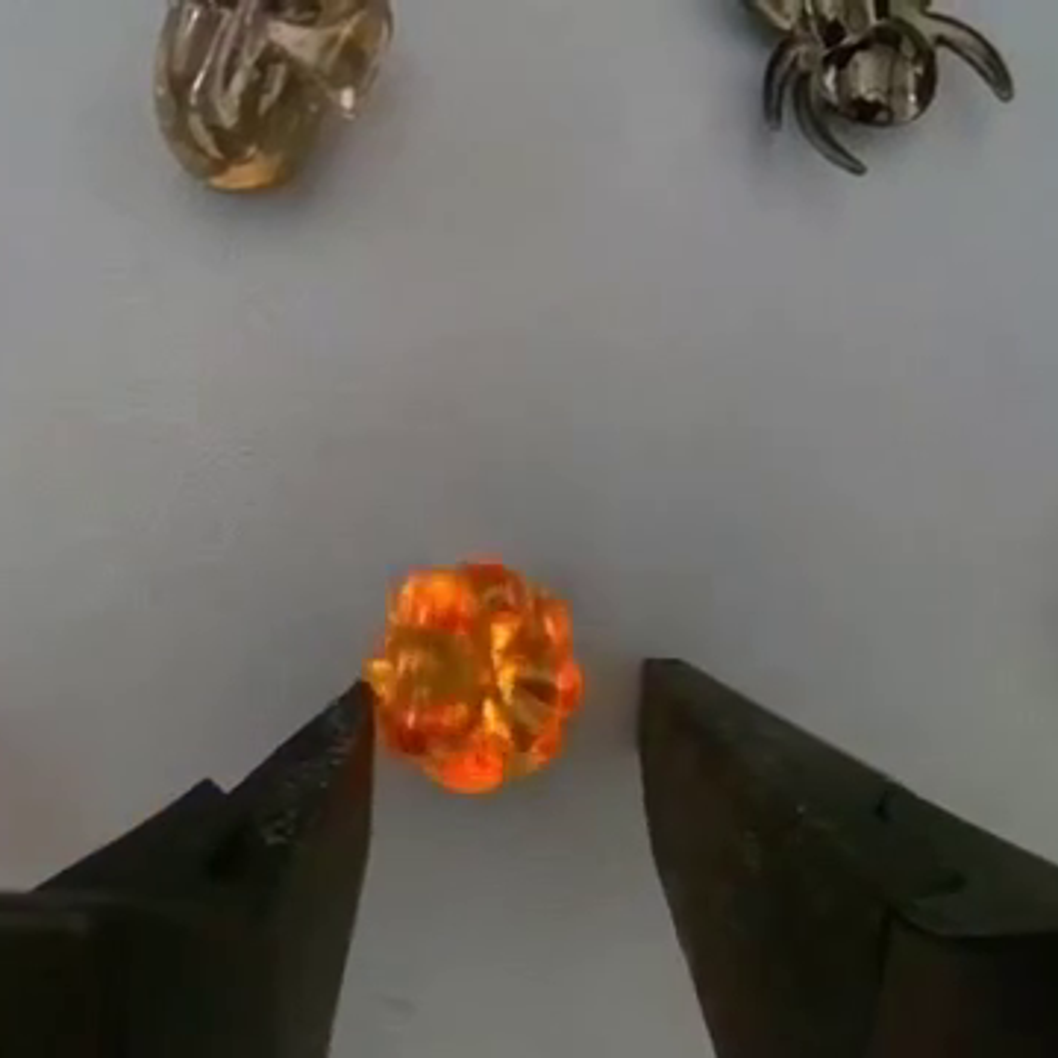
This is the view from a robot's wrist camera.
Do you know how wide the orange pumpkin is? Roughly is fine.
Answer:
I'd put it at 0.02m.
